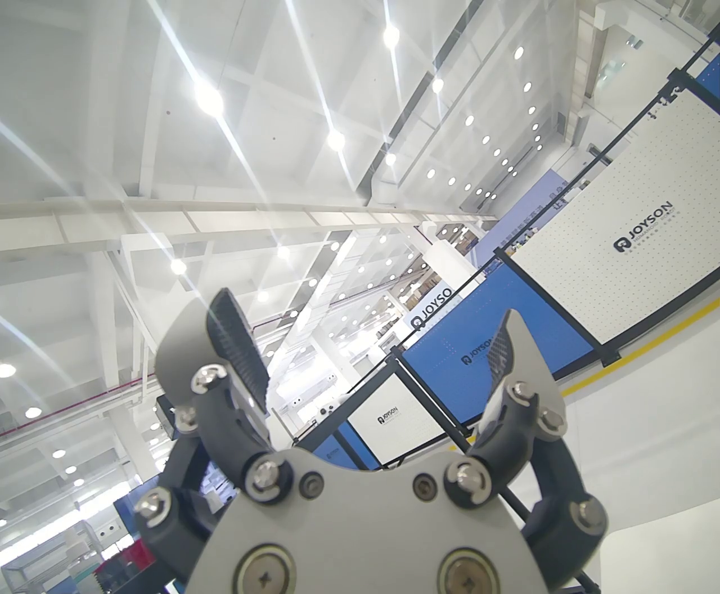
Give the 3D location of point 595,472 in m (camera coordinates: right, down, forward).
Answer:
(1.103, 0.849, 1.200)

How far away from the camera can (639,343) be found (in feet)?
5.757

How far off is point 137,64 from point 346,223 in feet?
20.878

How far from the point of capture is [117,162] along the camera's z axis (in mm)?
4830

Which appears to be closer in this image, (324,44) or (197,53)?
(197,53)

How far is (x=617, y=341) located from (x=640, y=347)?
0.164 metres

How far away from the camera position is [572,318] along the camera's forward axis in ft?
6.655

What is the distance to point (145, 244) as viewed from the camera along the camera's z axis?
498.5cm

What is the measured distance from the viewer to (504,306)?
2.296 meters

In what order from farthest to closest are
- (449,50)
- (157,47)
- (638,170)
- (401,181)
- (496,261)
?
(401,181), (449,50), (157,47), (496,261), (638,170)

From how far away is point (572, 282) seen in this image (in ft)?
6.488

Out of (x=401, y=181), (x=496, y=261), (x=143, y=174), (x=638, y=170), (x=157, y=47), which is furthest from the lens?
(x=401, y=181)

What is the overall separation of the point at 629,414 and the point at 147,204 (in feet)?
25.492

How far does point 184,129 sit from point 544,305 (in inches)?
283.59

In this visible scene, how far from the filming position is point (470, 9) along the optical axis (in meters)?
7.004

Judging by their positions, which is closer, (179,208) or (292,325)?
(179,208)

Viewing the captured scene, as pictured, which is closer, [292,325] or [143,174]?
[143,174]

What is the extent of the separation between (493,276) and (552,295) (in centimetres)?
45.9

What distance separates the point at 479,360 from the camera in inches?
98.79

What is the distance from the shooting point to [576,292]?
1976 millimetres

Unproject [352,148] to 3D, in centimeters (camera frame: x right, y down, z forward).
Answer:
(-44.4, -476.4, 853.0)

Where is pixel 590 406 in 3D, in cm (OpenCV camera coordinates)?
(145.4, 71.5, 166.9)

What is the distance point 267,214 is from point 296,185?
1.341 m
